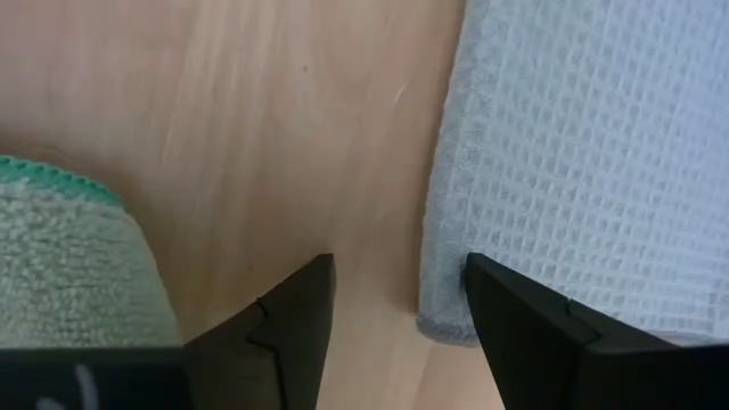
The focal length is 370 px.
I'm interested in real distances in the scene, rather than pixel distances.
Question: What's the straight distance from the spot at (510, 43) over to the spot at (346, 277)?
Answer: 3.3 inches

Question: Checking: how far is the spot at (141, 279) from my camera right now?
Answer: 2.9 inches

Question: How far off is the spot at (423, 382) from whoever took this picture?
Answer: 4.9 inches

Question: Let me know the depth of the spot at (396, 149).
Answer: 4.2 inches

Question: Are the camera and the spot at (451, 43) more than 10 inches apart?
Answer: No

